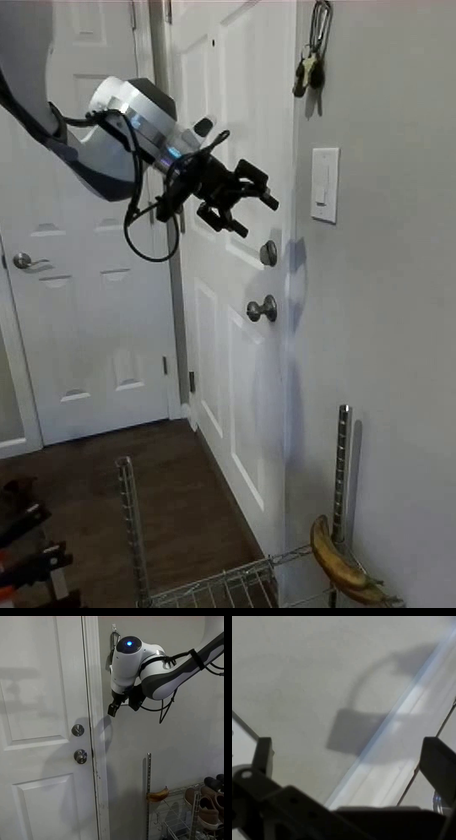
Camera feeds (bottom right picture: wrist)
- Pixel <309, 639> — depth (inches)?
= 11.5
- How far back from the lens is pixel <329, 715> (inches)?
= 11.3
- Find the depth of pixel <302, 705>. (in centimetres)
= 27.1
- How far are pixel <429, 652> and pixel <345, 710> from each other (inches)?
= 6.6
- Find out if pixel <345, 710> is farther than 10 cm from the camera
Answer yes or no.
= yes
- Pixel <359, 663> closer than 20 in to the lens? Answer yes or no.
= yes
